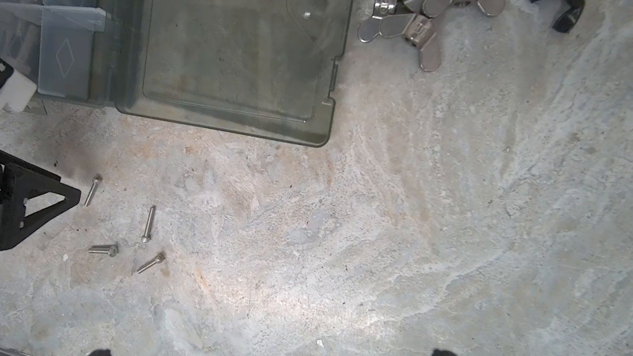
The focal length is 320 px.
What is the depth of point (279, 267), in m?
0.306
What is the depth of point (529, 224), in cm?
24.3
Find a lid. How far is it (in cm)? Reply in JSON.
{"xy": [232, 42], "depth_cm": 30.5}
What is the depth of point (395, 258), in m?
0.274
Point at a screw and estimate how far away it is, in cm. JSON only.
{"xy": [146, 238], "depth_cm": 34.3}
